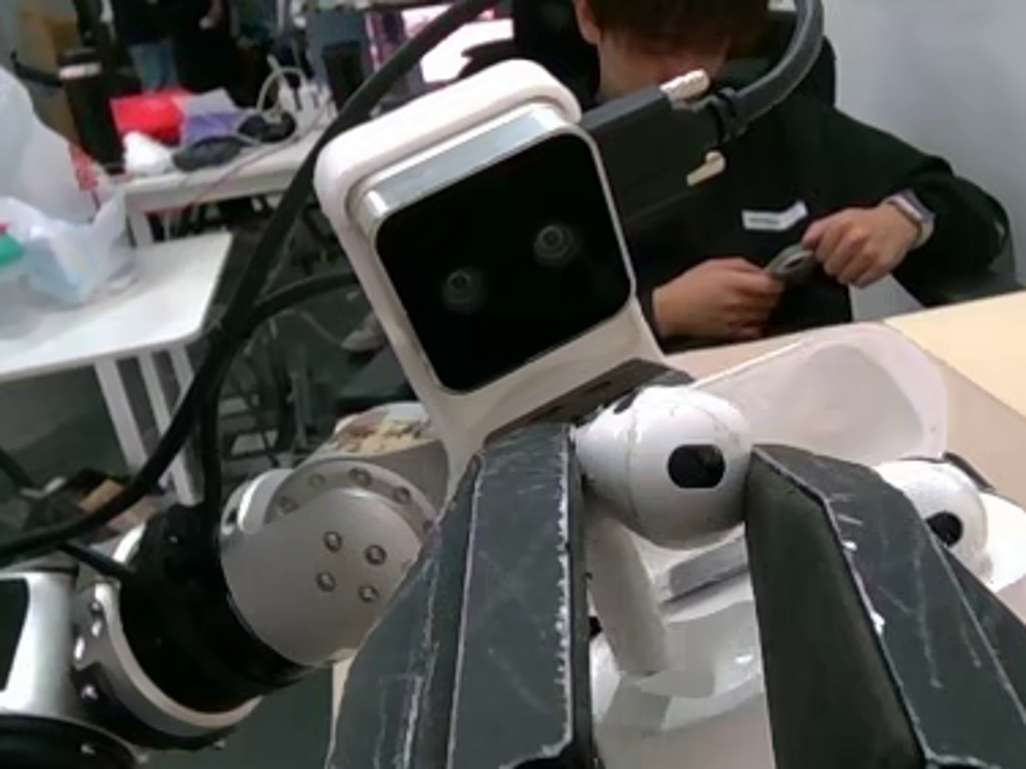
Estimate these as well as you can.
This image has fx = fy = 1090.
Q1. Looking at the picture, what's the actual width of the earbud at <667, 451>? (Unit: centimeters)
A1. about 1.4 centimeters

Q2. Looking at this photo, what's the depth of the earbud at <667, 451>? (Unit: centimeters)
A2. about 9.6 centimeters

